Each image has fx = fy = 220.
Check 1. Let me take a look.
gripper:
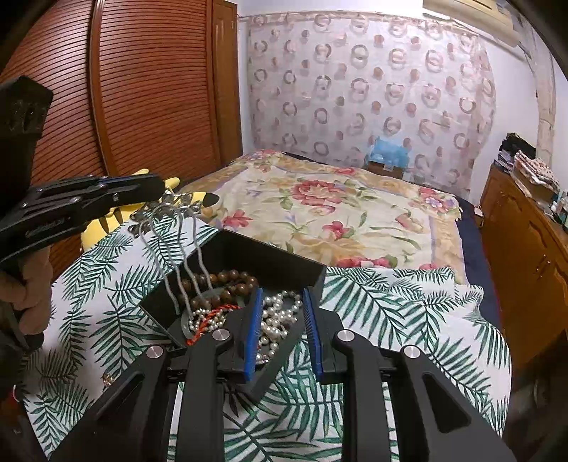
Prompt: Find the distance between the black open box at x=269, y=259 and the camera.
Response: approximately 22.1 centimetres

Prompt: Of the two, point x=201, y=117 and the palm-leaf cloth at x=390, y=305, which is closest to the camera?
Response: the palm-leaf cloth at x=390, y=305

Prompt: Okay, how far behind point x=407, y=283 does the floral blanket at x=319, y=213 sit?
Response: approximately 40.1 centimetres

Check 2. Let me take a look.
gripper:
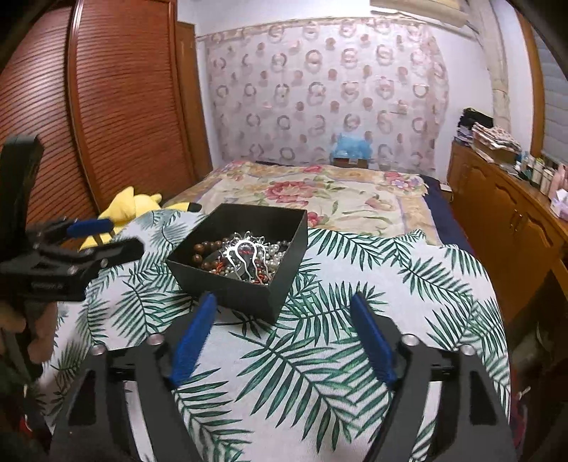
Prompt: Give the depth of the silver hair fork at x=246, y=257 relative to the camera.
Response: approximately 25.9 centimetres

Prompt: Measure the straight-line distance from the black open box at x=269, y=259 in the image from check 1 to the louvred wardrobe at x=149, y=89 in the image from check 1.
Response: approximately 104.0 centimetres

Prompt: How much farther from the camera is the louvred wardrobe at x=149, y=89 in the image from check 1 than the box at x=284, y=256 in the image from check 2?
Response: 48.0 centimetres

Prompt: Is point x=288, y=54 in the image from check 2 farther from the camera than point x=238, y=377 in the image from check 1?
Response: yes

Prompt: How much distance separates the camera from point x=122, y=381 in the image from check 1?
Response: approximately 4.6 centimetres

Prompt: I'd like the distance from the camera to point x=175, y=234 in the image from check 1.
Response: approximately 33.1 centimetres

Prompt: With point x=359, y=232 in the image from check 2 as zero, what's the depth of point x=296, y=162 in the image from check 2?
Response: approximately 127.5 centimetres

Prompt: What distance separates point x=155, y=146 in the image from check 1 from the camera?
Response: approximately 85.9 centimetres

